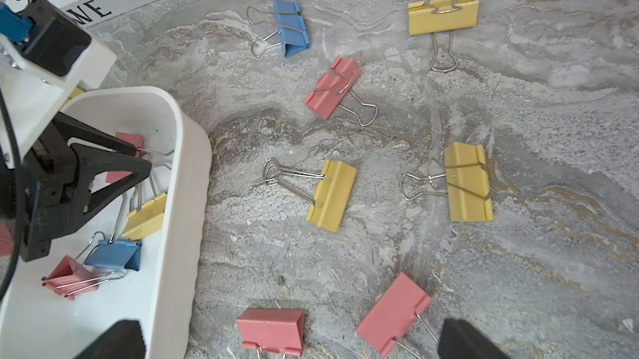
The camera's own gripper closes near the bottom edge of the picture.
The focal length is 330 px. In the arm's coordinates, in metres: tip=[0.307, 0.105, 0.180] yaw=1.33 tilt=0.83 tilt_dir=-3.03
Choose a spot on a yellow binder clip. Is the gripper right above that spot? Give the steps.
Yellow binder clip: pixel (336, 179)
Spot straight below the gripper: (373, 289)
Offset right in the picture ≈ -0.020 m
Offset up in the picture ≈ 0.074 m
Picture right, in the arm's axes = (cos(yaw), sin(yaw)) = (cos(1.33), sin(1.33)) = (0.238, 0.971)
Picture up, in the arm's axes = (-sin(yaw), cos(yaw)) = (-0.971, 0.238)
Move = offset right * picture right + offset up * picture up = -0.020 * (0.238, 0.971) + 0.074 * (-0.971, 0.238) = (-0.077, -0.002) m
New position = tip + move = (0.307, 0.105) + (-0.077, -0.002) = (0.230, 0.103) m
Length of the move = sqrt((-0.077)^2 + (-0.002)^2) = 0.077 m
Lined up (within 0.02 m)? 0.077 >= 0.02, so no
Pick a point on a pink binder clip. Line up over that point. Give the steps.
Pink binder clip: pixel (333, 86)
Spot straight below the gripper: (373, 289)
Offset right in the picture ≈ -0.020 m
Offset up in the picture ≈ 0.148 m
Picture right, in the arm's axes = (cos(yaw), sin(yaw)) = (cos(1.33), sin(1.33)) = (0.238, 0.971)
Picture up, in the arm's axes = (-sin(yaw), cos(yaw)) = (-0.971, 0.238)
Move = offset right * picture right + offset up * picture up = -0.020 * (0.238, 0.971) + 0.148 * (-0.971, 0.238) = (-0.148, 0.016) m
New position = tip + move = (0.307, 0.105) + (-0.148, 0.016) = (0.159, 0.121) m
Length of the move = sqrt((-0.148)^2 + 0.016^2) = 0.149 m
Lined up before the move (within 0.02 m)? 0.149 >= 0.02, so no
